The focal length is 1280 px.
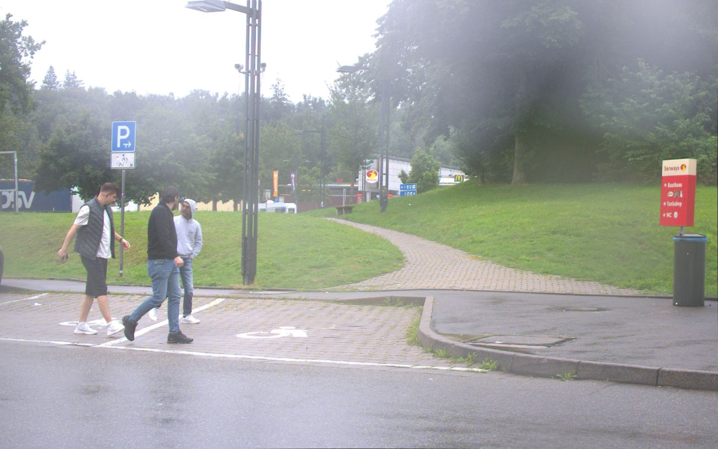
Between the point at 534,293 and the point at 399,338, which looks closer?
the point at 399,338

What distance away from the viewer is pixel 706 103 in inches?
1591

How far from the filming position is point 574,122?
49.2 meters

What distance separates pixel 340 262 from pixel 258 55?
177 inches

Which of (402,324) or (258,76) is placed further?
(258,76)

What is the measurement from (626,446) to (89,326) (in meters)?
9.38

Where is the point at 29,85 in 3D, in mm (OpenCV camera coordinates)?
(-14080, -5764, 55193)

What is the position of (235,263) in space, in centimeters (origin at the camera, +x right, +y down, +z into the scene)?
(-248, 89, 2626)

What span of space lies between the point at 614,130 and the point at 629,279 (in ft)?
89.0

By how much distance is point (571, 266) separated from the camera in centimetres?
2371

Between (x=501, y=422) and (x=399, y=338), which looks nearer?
(x=501, y=422)

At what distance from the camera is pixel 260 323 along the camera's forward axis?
17.0 metres

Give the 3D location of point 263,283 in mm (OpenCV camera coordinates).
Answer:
(-1682, 1137, 23157)

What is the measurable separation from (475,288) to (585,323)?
5378 mm

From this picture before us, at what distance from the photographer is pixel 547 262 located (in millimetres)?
25051

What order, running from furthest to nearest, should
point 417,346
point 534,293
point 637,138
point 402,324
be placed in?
point 637,138 > point 534,293 > point 402,324 > point 417,346

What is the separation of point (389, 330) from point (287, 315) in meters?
2.47

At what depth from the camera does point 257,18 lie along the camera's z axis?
75.6 ft

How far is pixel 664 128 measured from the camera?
4076cm

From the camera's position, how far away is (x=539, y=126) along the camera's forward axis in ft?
151

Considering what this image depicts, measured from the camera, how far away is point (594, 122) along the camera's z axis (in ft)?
160

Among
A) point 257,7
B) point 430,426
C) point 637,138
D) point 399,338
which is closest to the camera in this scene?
point 430,426

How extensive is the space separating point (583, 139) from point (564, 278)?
28.1 m
